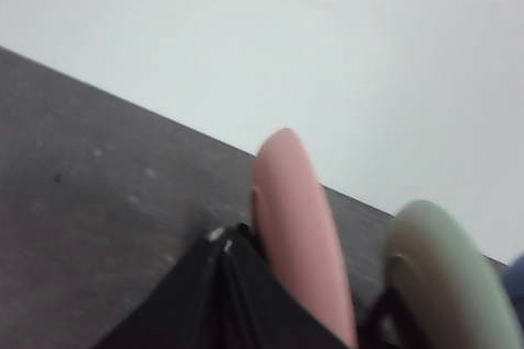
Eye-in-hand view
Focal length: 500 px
Measured from the fingertips, the pink plate located at (x=304, y=235) is 7 inches away.
Looking through the wrist camera, the vertical separation between the gripper's forward line and the green plate located at (x=457, y=301) is 6 inches down.
The off-center distance of the green plate located at (x=457, y=301) from the gripper centerline is 6 inches to the right.
The approach depth from the fingertips to the green plate located at (x=457, y=301) is about 6 inches.
